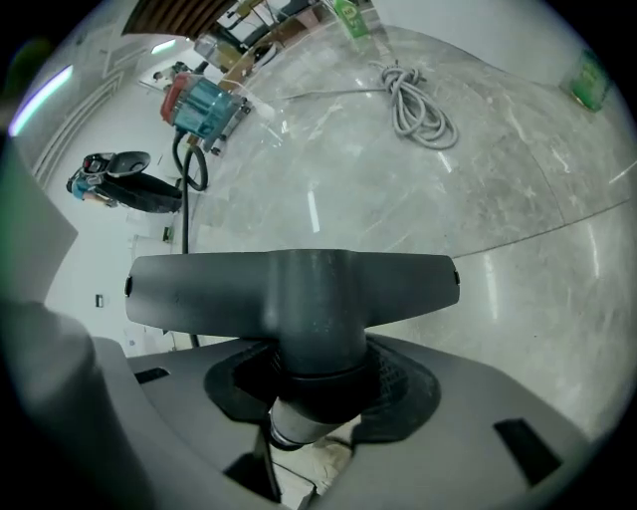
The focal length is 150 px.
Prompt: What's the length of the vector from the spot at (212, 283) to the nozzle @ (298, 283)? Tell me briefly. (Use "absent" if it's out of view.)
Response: Just about 1.8 in.

